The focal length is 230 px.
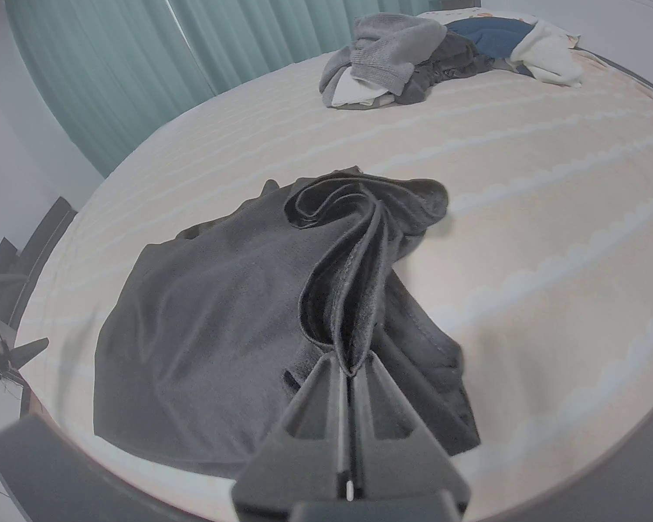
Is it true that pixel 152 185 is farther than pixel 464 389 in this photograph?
Yes

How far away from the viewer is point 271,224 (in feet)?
0.527

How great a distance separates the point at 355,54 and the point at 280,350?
368 millimetres

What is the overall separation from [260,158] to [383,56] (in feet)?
0.731

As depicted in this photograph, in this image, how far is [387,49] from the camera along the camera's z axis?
0.729 ft

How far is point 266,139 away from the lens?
32.9cm

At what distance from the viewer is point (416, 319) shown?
4.46 inches

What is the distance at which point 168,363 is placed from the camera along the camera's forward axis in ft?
0.419

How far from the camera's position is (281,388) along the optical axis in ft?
0.349

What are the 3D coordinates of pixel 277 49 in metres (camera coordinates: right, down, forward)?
(-0.335, -1.296, 1.032)

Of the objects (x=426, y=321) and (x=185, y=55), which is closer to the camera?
(x=426, y=321)

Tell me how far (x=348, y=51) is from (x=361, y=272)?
0.436m

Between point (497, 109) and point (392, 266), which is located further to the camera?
point (497, 109)

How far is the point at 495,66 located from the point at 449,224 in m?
0.464

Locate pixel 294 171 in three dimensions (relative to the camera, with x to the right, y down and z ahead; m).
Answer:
(-0.037, -0.102, 0.246)

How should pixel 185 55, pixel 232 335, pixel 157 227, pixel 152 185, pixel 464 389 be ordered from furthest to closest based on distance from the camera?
pixel 185 55
pixel 152 185
pixel 157 227
pixel 232 335
pixel 464 389

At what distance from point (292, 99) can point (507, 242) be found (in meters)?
0.514

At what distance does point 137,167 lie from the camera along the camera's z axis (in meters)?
0.610

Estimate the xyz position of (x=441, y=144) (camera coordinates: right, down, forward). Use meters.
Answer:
(0.119, -0.118, 0.197)

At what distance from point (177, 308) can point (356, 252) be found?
0.421ft

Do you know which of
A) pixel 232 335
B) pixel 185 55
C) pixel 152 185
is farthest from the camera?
pixel 185 55

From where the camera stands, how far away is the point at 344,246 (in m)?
0.119

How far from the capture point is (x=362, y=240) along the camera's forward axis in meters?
0.116
